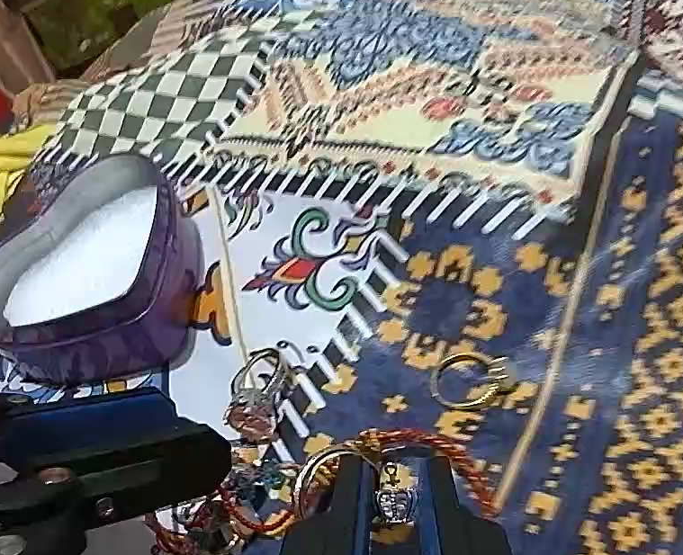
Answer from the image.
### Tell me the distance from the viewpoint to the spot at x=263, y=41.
28.5 cm

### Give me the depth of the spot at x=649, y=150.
16.7 cm

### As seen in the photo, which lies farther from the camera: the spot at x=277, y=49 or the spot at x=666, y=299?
The spot at x=277, y=49

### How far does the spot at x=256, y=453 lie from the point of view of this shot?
15.9 cm

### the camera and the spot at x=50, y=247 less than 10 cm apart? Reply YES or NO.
NO

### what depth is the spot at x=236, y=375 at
18.0 cm

